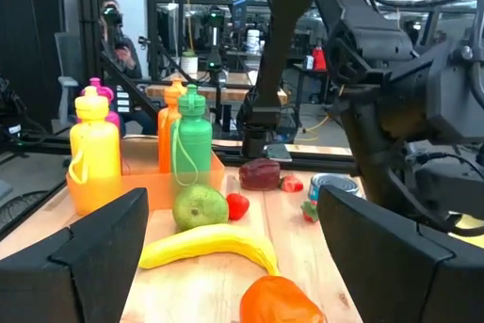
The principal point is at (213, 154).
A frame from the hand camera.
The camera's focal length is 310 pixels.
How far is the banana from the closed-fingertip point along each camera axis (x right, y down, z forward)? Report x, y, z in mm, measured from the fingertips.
-18, 96, 285
